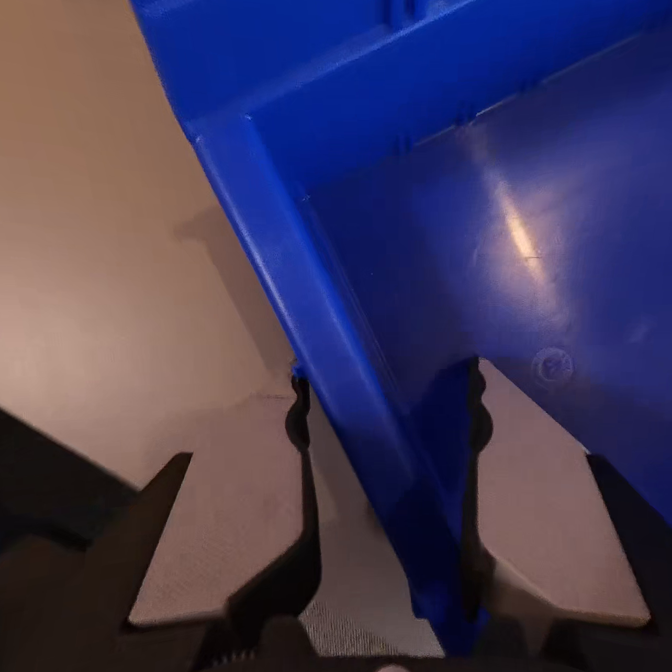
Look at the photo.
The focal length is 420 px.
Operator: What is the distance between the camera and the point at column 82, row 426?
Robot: It's 167 millimetres away.
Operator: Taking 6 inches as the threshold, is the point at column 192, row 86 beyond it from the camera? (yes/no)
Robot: No.
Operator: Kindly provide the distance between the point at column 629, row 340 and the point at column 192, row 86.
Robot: Close to 153 millimetres.
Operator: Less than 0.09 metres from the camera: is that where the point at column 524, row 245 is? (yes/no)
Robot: No.
